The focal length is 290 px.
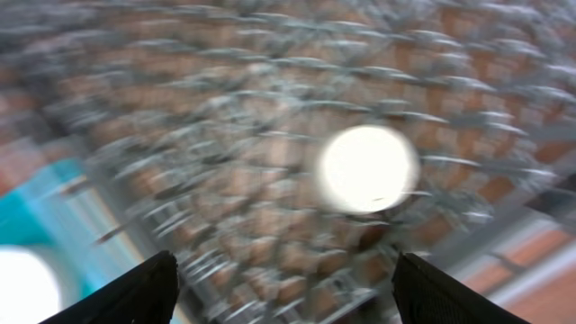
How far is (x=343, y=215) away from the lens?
0.301 meters

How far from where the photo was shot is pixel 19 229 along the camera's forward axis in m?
0.346

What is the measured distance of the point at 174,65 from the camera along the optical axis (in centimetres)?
30.9

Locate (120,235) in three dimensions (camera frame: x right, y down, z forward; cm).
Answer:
(-15.3, 6.9, 26.9)

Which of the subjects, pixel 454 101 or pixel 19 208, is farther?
pixel 19 208

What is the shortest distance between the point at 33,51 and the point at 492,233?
0.499 metres

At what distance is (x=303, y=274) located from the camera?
12.20 inches

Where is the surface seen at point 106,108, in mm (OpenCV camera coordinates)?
(-196, -57, 318)

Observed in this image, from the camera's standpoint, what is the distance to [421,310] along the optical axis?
0.078 m

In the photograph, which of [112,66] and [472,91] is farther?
[112,66]

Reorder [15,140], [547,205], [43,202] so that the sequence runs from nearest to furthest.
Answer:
[547,205], [15,140], [43,202]

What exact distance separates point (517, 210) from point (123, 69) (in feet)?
1.359

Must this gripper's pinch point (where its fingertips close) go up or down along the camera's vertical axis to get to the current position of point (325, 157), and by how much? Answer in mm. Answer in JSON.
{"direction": "up", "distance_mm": 39}

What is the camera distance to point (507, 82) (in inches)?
10.64

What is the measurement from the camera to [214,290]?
32.0cm

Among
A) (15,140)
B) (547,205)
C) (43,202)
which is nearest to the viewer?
(547,205)

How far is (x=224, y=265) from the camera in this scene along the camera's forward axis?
31.9 centimetres

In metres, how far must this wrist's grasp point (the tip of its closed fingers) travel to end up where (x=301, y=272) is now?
0.232

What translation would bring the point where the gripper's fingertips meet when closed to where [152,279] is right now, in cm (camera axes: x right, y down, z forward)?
(-3.5, -0.3, -1.7)

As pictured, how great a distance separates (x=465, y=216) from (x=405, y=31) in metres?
0.187

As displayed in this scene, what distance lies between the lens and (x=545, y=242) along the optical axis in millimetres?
225

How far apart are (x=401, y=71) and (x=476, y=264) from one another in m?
0.186

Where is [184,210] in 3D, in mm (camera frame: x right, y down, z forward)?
(-110, 54, 319)

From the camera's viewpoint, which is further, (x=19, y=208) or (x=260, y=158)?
(x=19, y=208)

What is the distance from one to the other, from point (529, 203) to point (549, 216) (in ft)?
0.068

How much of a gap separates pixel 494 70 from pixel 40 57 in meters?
0.466

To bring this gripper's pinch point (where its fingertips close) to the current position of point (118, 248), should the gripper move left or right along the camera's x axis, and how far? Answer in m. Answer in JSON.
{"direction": "left", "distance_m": 0.152}
